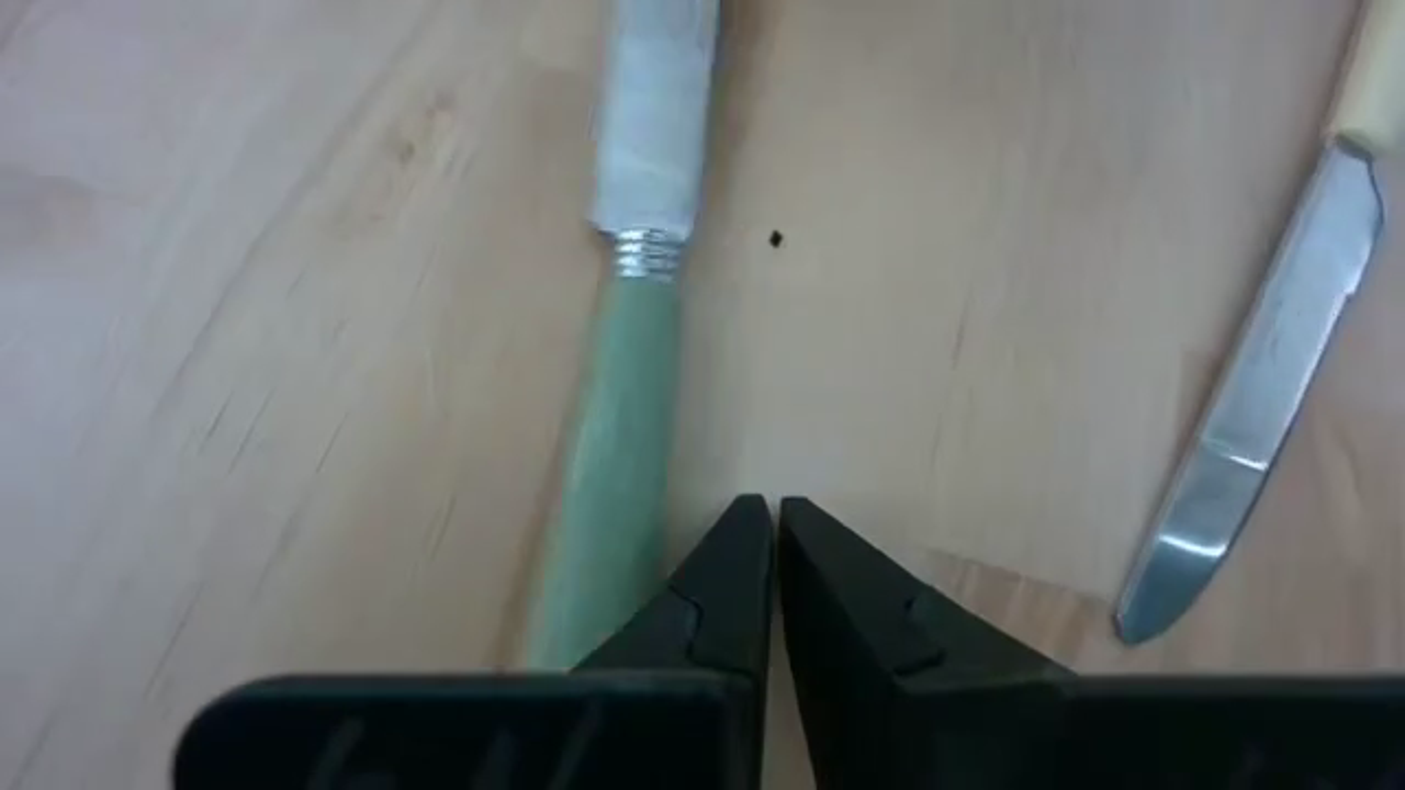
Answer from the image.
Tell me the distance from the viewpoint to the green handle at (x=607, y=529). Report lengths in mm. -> 104
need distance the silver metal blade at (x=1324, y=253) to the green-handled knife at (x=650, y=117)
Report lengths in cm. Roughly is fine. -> 13
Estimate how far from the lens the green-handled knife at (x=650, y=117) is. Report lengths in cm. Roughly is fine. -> 12
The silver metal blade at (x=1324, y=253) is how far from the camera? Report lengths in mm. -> 135
